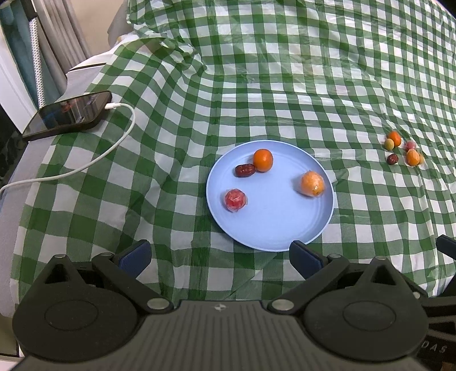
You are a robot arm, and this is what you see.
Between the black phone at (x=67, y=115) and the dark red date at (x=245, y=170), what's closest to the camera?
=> the black phone
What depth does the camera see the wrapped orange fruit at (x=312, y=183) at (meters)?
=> approximately 0.300 m
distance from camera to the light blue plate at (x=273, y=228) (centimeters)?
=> approximately 29.7 cm
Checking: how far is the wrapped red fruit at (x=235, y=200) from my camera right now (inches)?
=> approximately 11.7 in
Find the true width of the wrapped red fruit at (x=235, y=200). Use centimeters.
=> approximately 3.4 cm
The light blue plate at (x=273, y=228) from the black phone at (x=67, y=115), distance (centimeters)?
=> approximately 34.1 cm
